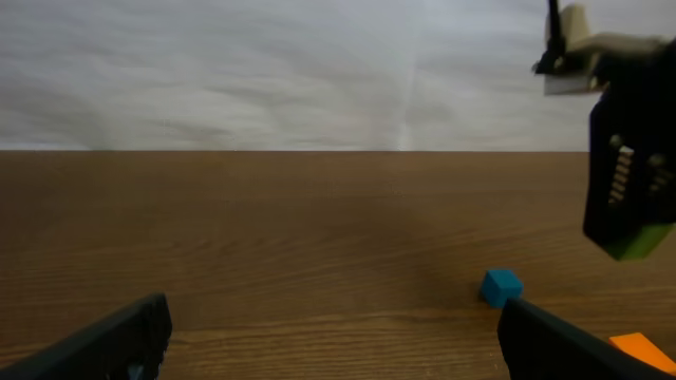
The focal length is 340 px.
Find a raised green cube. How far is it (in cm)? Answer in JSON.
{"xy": [637, 245], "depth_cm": 20.1}
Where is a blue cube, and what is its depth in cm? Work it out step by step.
Location: (501, 285)
Endpoints: (485, 300), (514, 274)
Apparent size = √((514 - 485)² + (300 - 274)²) = 39 px
Physical size ≈ 3.9 cm
Depth = focal length × physical size / apparent size = 340 × 3.9 / 39 = 34.0 cm
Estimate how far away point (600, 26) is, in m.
0.606
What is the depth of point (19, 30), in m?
0.485
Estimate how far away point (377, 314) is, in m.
0.320
